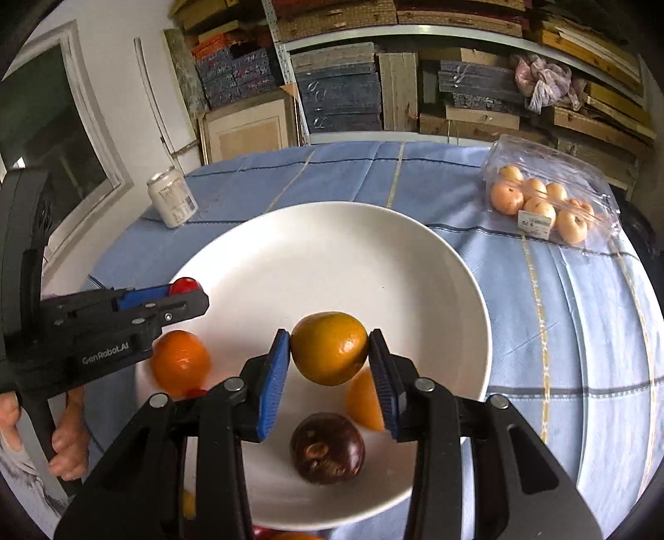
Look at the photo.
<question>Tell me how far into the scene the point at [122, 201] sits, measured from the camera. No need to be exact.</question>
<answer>0.93m</answer>
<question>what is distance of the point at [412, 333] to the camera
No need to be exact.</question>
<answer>0.16m</answer>
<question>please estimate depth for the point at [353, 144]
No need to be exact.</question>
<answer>0.42m</answer>
